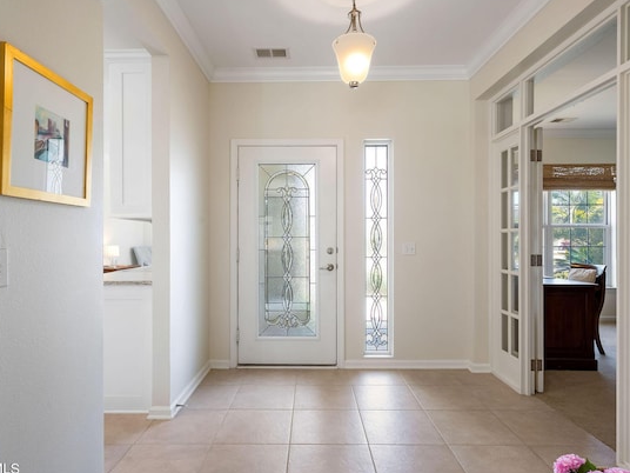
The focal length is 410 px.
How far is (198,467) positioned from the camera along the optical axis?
2127 millimetres

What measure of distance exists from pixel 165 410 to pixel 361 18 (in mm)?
3023

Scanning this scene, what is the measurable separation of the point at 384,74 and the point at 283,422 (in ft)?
10.0

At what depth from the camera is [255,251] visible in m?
3.86

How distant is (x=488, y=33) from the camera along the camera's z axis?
3229 mm

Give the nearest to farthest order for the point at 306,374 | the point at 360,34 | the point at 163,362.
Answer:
the point at 360,34, the point at 163,362, the point at 306,374

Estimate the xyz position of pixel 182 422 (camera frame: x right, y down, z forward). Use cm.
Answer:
(-87, 122, 266)

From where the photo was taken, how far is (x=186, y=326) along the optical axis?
313 cm

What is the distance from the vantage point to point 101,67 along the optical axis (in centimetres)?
185

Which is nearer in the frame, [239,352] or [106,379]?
[106,379]

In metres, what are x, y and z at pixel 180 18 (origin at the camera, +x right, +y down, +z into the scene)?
(-0.93, -1.50, 2.81)

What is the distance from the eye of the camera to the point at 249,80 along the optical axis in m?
3.84

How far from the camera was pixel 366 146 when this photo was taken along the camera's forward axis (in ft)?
13.0

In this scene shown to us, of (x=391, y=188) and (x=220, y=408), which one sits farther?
(x=391, y=188)

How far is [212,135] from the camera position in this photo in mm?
3848

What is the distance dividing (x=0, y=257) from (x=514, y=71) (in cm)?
339

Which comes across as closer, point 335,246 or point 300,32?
point 300,32

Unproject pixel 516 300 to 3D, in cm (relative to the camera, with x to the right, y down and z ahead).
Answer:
(164, 52, 341)

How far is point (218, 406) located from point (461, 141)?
3.10 meters

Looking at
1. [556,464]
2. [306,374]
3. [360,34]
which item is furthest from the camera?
[306,374]

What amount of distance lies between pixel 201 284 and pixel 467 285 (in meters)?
2.43

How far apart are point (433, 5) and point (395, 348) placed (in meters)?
2.81

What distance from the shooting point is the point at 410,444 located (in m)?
2.42
